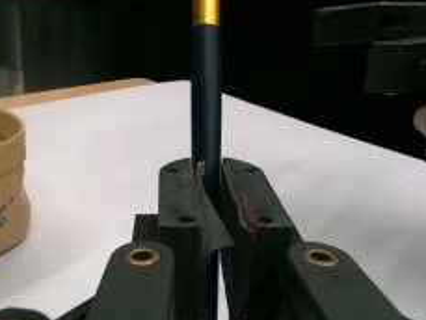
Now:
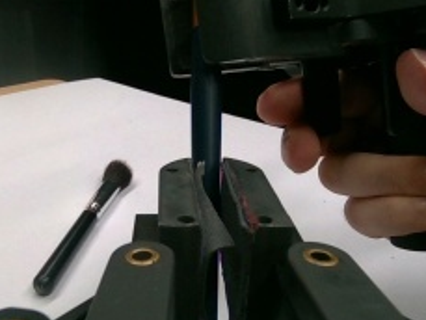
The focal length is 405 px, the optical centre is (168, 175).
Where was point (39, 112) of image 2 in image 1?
[139, 111]
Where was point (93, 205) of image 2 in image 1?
hidden
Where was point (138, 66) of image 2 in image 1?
hidden
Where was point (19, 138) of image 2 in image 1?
[125, 135]
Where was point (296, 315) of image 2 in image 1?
on the gripper
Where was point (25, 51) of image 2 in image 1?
[100, 46]
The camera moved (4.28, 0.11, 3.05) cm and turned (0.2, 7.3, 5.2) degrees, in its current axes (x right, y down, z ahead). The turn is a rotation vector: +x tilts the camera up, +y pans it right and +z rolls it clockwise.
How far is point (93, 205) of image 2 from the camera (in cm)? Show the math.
In image 1: hidden, so can't triangulate
Depth ≈ 28.4 cm
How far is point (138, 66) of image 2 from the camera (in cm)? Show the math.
In image 1: hidden, so can't triangulate
Depth ≈ 148.4 cm
